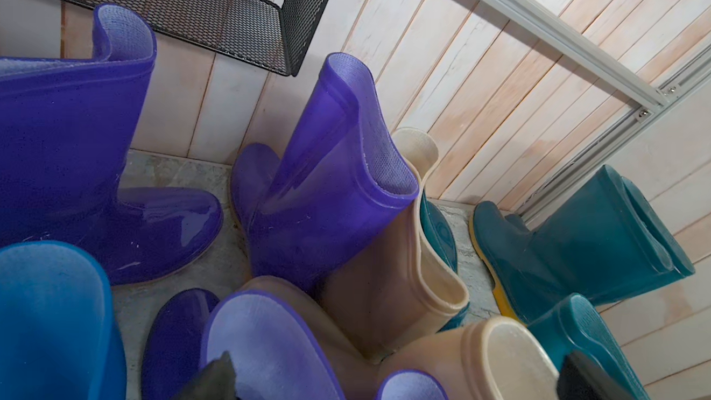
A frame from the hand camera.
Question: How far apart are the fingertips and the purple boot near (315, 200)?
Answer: approximately 0.224 metres

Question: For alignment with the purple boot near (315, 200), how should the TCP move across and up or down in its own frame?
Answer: left by 0.070 metres; down by 0.077 metres

